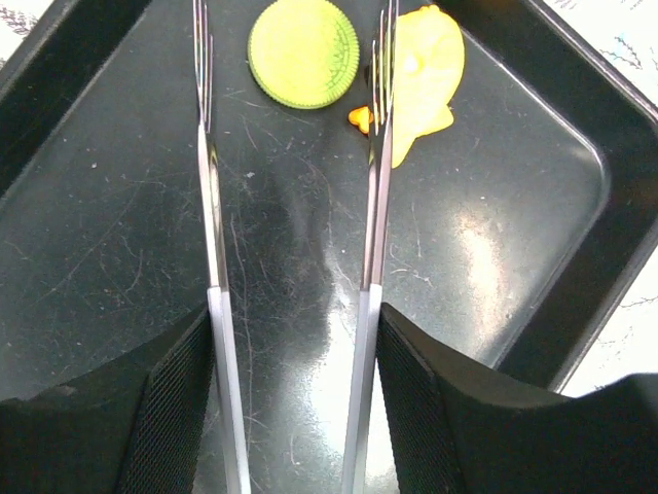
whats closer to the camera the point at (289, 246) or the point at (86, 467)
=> point at (86, 467)
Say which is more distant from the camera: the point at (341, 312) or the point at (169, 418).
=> point at (341, 312)
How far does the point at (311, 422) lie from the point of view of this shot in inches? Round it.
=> 7
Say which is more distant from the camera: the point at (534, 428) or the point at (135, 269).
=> point at (135, 269)
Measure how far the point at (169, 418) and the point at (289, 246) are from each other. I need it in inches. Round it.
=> 4
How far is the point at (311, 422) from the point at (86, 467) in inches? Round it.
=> 6
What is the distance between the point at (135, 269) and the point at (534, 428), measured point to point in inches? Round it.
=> 6
